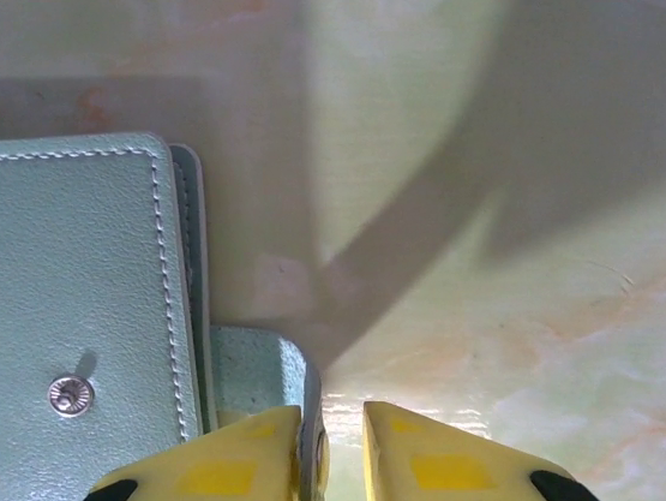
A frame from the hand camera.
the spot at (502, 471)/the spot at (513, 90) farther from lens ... The spot at (513, 90)
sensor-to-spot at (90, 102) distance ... 10 centimetres
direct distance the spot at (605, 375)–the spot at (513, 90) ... 6 centimetres
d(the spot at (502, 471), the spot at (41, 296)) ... 9 centimetres
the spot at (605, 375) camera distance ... 10 centimetres
